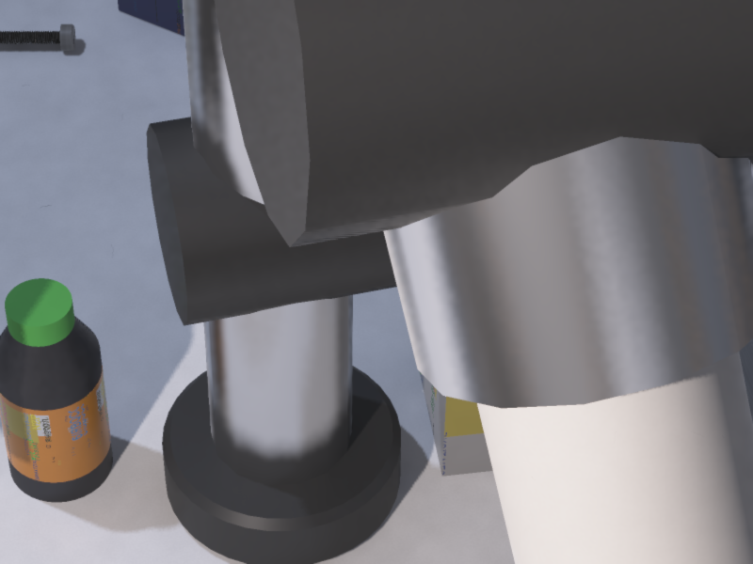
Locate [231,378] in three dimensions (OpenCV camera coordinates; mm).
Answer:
(-64, 42, 959)

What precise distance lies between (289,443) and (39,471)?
0.415ft

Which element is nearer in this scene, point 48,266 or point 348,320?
point 348,320

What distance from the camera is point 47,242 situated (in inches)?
45.65

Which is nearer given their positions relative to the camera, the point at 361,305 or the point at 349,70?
the point at 349,70

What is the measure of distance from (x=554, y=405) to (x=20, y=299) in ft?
2.099

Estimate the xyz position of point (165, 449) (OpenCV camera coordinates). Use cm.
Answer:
(-9.8, 7.8, 101.9)

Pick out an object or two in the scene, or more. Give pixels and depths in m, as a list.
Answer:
- bolt (42, 38): 1.265 m

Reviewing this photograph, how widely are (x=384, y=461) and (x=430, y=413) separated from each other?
6.5 cm

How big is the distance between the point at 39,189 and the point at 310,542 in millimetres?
299

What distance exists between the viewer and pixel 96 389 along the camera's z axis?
3.288 ft

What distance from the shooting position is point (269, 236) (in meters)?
0.878

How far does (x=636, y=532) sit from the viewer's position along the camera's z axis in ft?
1.248

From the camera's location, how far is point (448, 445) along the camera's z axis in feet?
3.391

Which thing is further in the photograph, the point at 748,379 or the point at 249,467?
the point at 748,379

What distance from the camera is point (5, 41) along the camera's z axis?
1266 millimetres

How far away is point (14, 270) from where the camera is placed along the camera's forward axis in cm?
114.5

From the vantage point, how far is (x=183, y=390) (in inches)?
41.18
